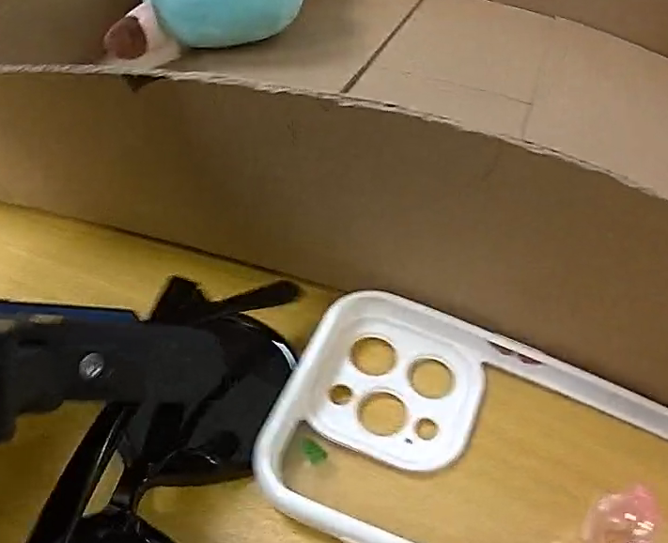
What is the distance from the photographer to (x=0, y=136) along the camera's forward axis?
0.632 feet

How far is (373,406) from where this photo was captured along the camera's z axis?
169mm

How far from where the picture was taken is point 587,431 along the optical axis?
16.4 centimetres

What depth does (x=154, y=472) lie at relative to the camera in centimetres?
14.5

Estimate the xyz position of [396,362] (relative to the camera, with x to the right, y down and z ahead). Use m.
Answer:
(0.019, 0.027, 0.179)

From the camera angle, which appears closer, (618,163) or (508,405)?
(508,405)

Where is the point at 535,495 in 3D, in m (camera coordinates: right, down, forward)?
(0.060, 0.059, 0.150)

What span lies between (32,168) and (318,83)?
0.156m

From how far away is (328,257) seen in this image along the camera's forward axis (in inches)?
7.27

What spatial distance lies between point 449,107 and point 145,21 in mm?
166

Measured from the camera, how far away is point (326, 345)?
17.4 centimetres

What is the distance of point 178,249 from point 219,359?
0.078 meters

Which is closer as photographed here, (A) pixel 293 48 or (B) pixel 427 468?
(B) pixel 427 468

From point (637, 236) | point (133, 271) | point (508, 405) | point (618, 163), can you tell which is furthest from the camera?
point (618, 163)

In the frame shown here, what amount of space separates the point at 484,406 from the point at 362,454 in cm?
4.2

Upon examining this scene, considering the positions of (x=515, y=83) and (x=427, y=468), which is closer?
(x=427, y=468)

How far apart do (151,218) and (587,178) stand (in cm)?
14.9

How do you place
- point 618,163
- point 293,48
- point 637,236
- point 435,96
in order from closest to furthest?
point 637,236 → point 618,163 → point 435,96 → point 293,48

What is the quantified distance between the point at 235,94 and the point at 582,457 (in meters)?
0.140

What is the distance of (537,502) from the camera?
5.83 inches

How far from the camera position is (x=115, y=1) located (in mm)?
343

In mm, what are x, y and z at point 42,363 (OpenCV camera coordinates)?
(-57, 17, 104)

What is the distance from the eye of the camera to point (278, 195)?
17.0 centimetres
